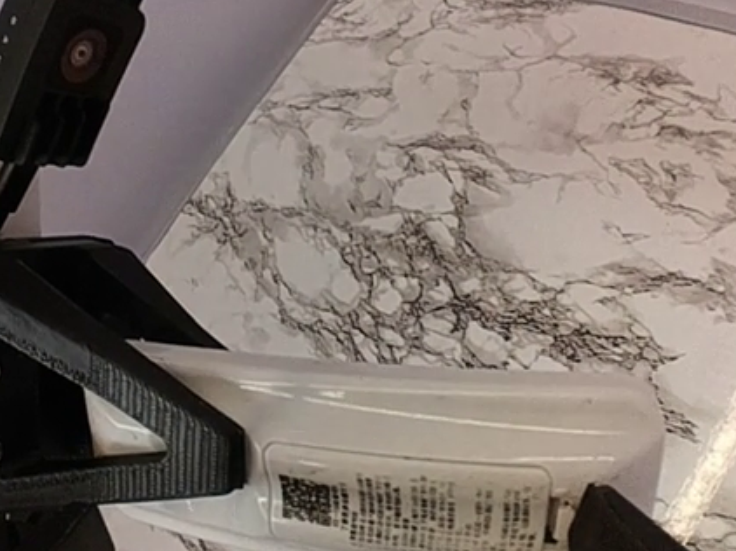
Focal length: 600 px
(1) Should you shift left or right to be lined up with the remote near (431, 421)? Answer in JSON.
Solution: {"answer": "right"}
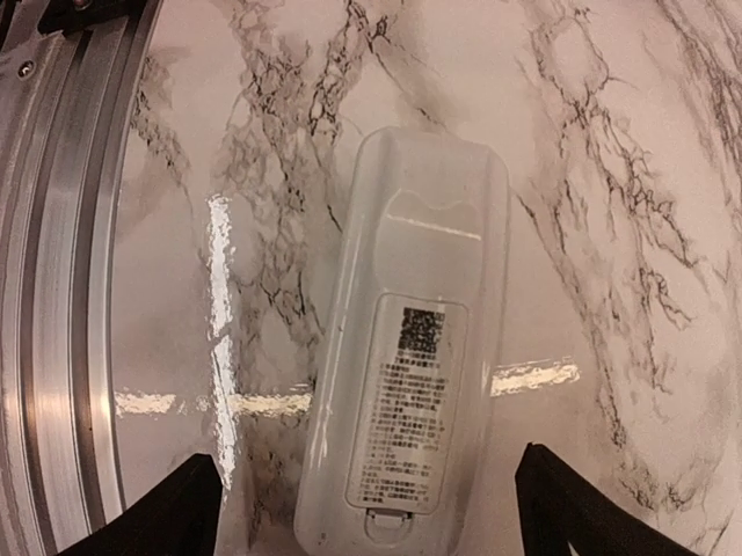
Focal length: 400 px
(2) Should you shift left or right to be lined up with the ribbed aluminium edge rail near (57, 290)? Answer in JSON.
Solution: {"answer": "left"}
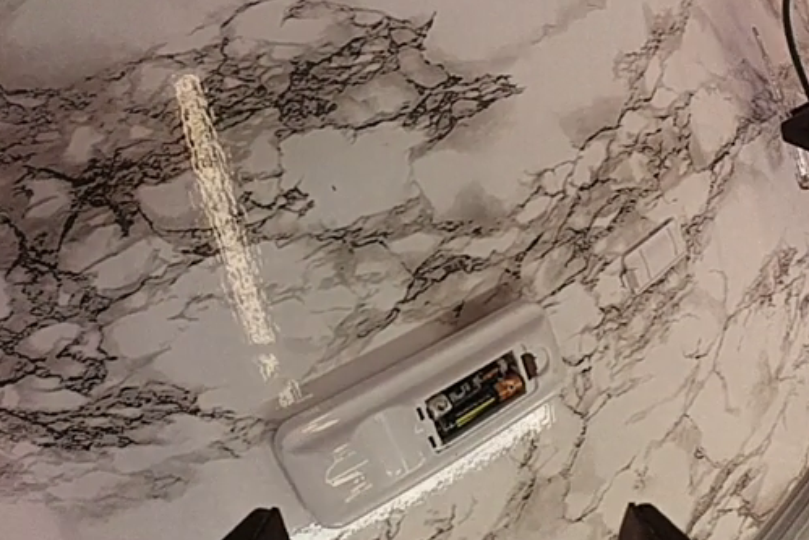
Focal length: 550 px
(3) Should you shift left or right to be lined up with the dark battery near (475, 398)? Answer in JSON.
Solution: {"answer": "right"}
